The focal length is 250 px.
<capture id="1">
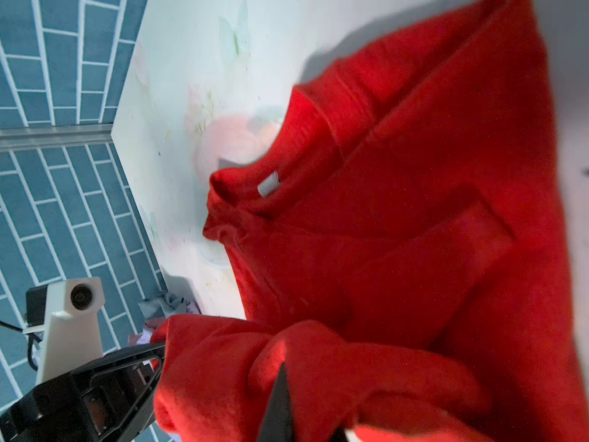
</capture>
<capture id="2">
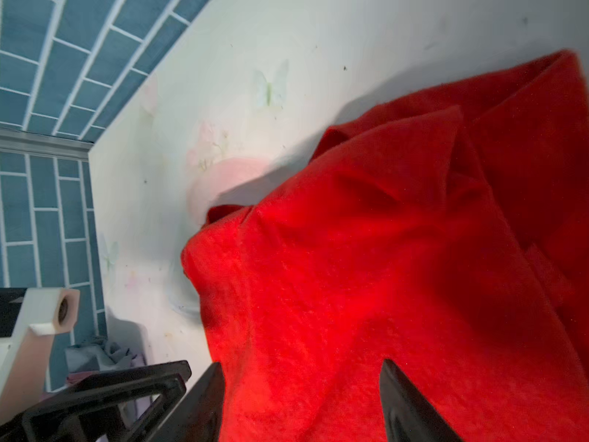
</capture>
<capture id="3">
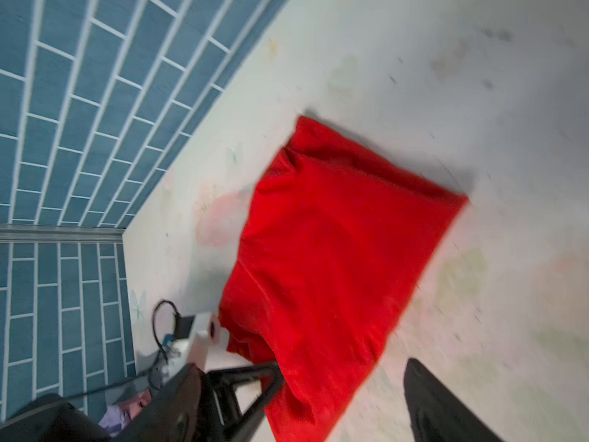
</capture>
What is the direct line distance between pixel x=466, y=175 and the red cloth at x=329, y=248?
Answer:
13.1 cm.
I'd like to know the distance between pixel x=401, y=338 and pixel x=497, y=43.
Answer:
23.2 cm.
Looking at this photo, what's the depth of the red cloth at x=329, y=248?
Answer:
25.7 cm.
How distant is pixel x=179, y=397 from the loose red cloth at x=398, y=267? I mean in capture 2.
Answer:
16.4 cm.
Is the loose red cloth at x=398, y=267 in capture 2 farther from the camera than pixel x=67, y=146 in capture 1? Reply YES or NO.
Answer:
NO.
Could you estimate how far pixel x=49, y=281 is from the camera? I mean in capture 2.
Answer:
48.4 cm.
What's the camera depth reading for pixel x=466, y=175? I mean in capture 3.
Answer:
19.6 cm.
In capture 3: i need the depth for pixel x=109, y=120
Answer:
43.5 cm.
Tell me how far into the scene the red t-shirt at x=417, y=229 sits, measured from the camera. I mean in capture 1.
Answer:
12.2 cm.
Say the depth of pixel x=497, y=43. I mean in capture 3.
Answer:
19.0 cm.
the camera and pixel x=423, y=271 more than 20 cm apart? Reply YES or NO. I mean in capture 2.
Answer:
NO.
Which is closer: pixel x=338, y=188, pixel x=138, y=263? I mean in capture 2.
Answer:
Pixel x=338, y=188.
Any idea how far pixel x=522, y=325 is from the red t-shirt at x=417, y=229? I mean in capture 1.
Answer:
5.2 cm.
